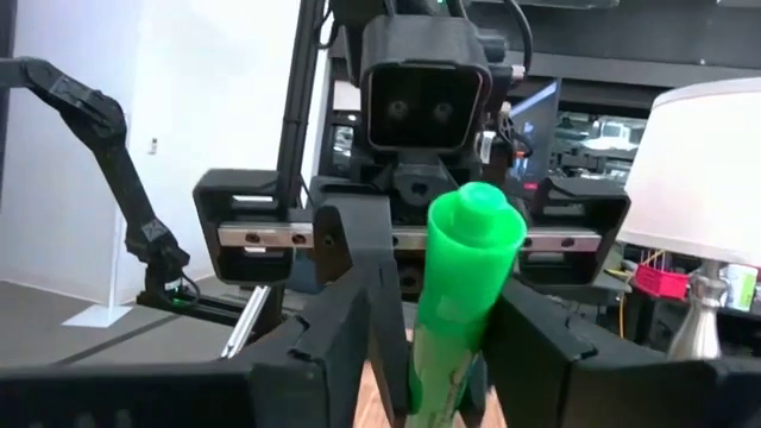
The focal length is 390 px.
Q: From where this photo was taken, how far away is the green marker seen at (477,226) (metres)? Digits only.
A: 0.070
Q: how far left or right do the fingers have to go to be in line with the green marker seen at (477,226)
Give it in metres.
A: 0.006 right
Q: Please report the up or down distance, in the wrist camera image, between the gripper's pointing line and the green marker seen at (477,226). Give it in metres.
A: 0.029 up
